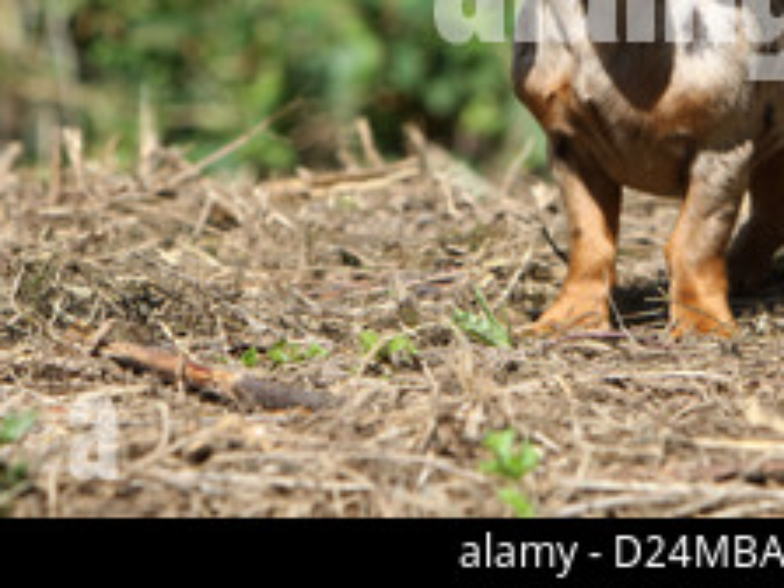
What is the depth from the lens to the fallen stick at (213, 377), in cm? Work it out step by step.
Edges: (99, 350), (320, 408)
Real size across the line of sight ≈ 35.1 cm
Size in the image = √((320 - 99)² + (408 - 350)²) = 228 px
Focal length ≈ 1920 px
Depth = focal length · real size / size in the image = 1920 · 35.1 / 228 = 295.6 cm
